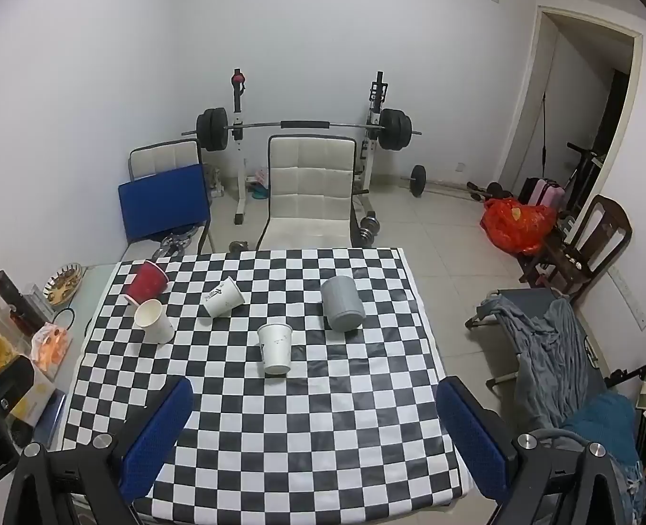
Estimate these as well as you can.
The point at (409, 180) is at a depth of 267 cm.
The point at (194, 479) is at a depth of 38 cm.
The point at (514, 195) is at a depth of 275 cm.
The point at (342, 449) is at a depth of 46 cm.
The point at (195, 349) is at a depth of 58 cm.
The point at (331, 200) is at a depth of 139 cm.
